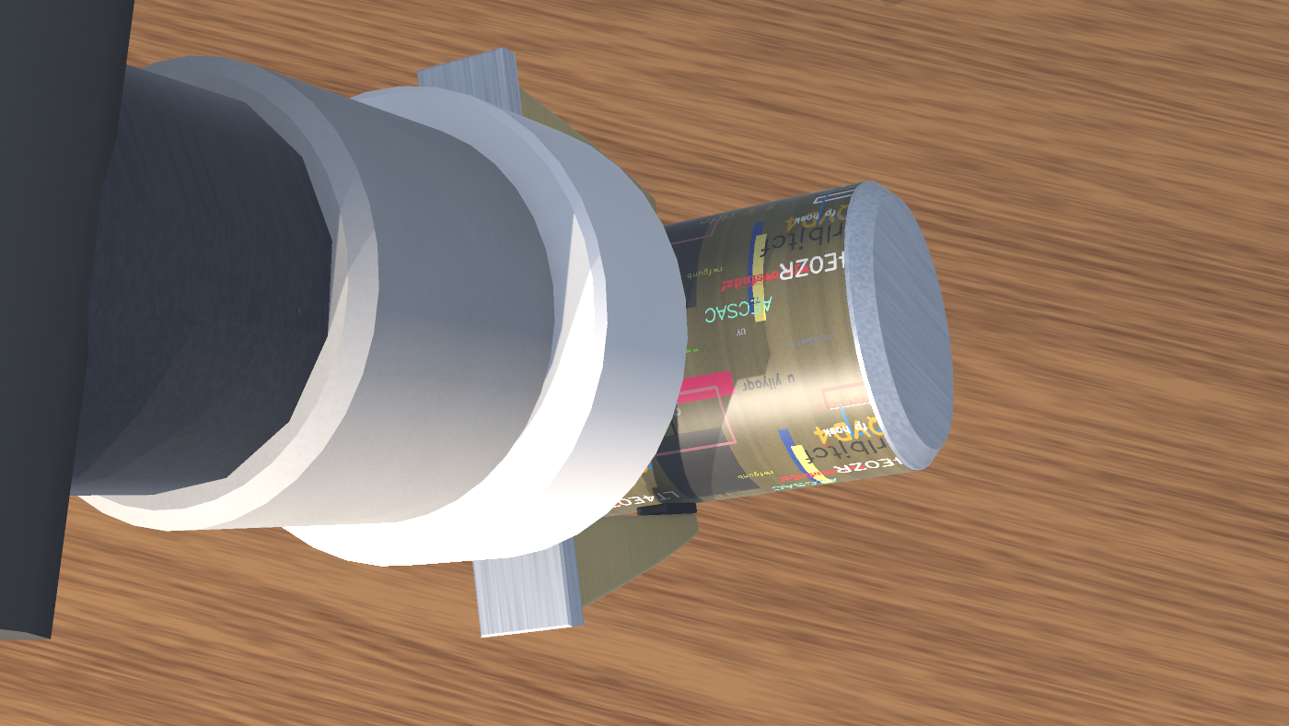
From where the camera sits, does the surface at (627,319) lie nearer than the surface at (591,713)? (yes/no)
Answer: Yes.
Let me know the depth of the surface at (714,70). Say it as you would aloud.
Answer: Sixty-one centimetres.
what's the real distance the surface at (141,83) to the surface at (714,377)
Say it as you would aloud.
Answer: Eighteen centimetres.
